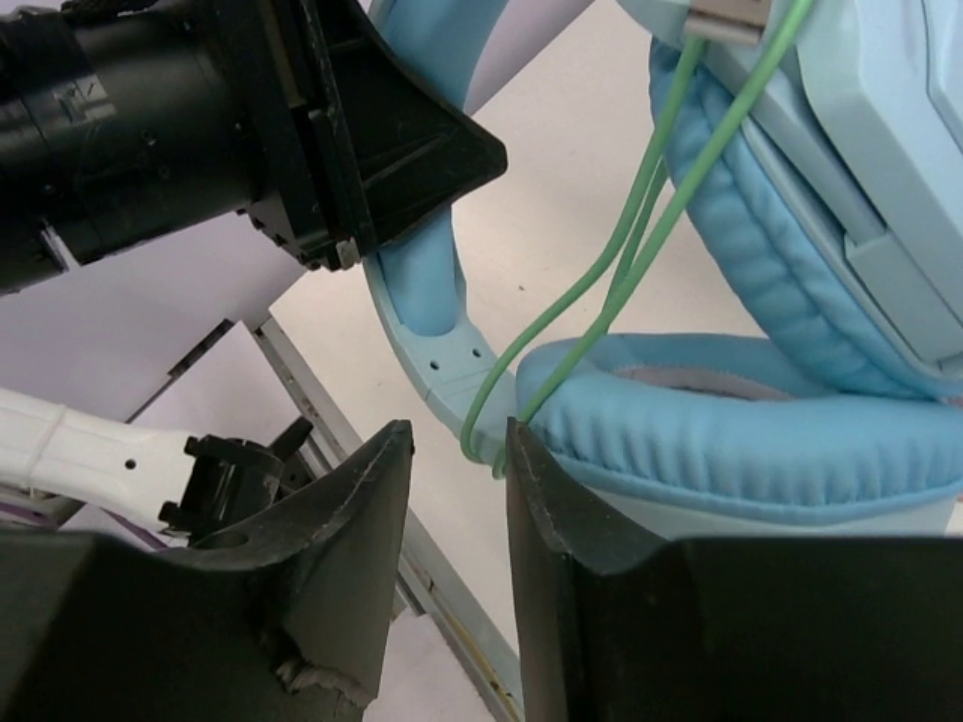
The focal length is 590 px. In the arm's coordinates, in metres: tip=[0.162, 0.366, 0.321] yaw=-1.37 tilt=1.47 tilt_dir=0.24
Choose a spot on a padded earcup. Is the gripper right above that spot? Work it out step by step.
Padded earcup: at (753, 436)
Where the gripper would land: (660, 626)
Gap right in the image: about 0.067 m
Gap up in the image: about -0.019 m (measured parallel to the ground, though from here the point appears above the landing spot)
Image right, in the arm's axes = (cos(yaw), sin(yaw)) = (cos(-1.37), sin(-1.37)) = (0.199, -0.980)
Image up, in the arm's axes = (-sin(yaw), cos(yaw)) = (0.980, 0.199)
Move = gap right * image right + gap up * image up = 0.067 * (0.199, -0.980) + (-0.019) * (0.980, 0.199) = (-0.005, -0.069) m
Target = tip + move = (0.162, 0.366) + (-0.005, -0.069) = (0.157, 0.297) m
Distance to move = sqrt((-0.005)^2 + (-0.069)^2) = 0.069 m
Lined up (within 0.02 m)? 0.069 >= 0.02, so no
